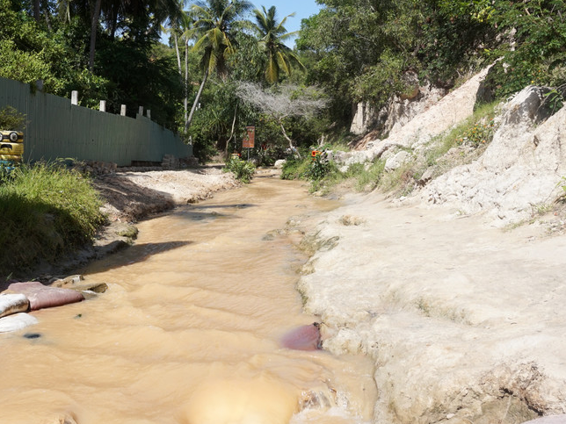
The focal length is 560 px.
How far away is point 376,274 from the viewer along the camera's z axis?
220 inches

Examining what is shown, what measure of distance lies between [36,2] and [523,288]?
19.6 metres

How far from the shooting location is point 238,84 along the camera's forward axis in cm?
3079

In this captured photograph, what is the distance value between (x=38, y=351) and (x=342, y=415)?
2.45 metres

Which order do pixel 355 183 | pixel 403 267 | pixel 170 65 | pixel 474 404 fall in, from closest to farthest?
pixel 474 404, pixel 403 267, pixel 355 183, pixel 170 65

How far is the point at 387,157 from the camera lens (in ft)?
46.7

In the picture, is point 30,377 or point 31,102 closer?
point 30,377

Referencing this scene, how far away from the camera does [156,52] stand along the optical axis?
3631cm

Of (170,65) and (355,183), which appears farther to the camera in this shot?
(170,65)

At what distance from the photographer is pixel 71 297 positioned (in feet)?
18.2

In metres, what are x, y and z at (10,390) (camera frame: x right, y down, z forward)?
(-1.86, 1.23, 3.59)

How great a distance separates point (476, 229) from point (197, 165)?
22.8m

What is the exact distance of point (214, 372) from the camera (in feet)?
13.1

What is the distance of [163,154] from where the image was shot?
78.5 feet

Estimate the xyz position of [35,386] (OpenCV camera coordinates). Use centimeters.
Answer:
(-172, 122, 367)

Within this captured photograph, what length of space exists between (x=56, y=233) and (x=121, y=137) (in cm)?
1090

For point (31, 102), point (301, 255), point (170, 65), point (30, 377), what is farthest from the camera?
point (170, 65)

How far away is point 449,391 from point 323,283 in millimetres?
2547

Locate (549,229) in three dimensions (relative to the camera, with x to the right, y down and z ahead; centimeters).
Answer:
(263, 19, 596)

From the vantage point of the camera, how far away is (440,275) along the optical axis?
5032mm

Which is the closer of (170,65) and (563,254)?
(563,254)

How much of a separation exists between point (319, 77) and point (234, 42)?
7.95m

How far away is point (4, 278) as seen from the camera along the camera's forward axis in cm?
607
